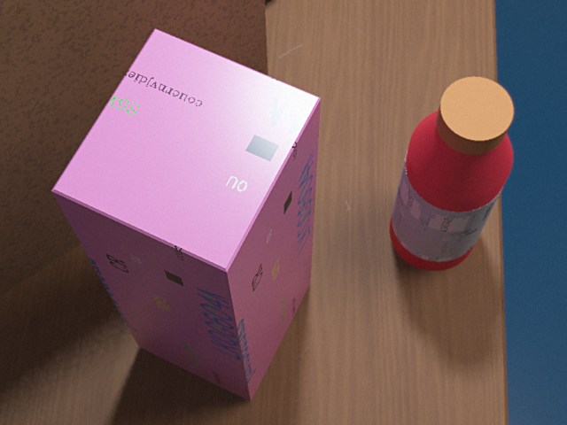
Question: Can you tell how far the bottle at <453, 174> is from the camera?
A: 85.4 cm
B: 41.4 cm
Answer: B: 41.4 cm

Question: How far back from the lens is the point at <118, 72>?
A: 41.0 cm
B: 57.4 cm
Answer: A: 41.0 cm

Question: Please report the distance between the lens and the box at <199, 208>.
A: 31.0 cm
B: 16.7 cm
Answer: A: 31.0 cm

